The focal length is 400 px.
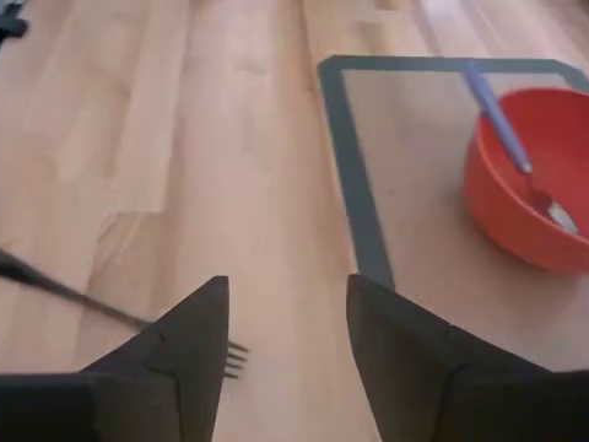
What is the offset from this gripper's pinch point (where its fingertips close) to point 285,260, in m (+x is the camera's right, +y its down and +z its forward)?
(-0.007, 0.010, 0.185)

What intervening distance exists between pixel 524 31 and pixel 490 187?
35.5 centimetres

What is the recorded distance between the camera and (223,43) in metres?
0.439

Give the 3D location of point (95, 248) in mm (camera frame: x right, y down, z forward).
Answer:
(-147, 20, 280)

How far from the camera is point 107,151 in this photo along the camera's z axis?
332mm

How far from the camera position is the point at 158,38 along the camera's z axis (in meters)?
0.432

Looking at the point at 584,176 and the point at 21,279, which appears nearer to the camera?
the point at 21,279

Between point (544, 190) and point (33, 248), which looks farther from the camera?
point (544, 190)

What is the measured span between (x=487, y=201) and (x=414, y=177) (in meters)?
0.083

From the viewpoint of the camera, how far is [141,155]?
0.334 metres

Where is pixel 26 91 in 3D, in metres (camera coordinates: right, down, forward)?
(-0.261, -0.126, 0.363)

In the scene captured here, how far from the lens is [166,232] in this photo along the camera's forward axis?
295mm

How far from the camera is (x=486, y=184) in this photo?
27.6cm

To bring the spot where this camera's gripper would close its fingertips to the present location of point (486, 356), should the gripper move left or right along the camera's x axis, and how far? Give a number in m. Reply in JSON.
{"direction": "right", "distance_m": 0.031}

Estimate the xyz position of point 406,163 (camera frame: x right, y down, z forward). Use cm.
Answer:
(9.8, -5.0, 36.4)

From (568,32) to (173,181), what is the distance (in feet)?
1.700

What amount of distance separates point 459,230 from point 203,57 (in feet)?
1.007

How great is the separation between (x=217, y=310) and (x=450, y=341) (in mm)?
44

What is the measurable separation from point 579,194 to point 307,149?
223 millimetres

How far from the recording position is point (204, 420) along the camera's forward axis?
0.074m

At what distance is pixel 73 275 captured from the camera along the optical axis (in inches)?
10.44

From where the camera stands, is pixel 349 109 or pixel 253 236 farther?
pixel 349 109

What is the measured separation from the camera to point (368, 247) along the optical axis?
0.309 meters

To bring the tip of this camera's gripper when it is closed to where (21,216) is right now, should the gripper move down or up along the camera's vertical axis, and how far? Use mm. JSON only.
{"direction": "up", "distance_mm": 23}

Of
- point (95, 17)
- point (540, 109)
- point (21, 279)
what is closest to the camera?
point (21, 279)

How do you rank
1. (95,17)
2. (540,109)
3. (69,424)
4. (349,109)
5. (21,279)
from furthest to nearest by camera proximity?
(95,17)
(349,109)
(540,109)
(21,279)
(69,424)

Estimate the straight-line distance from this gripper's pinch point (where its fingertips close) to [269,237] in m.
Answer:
0.195
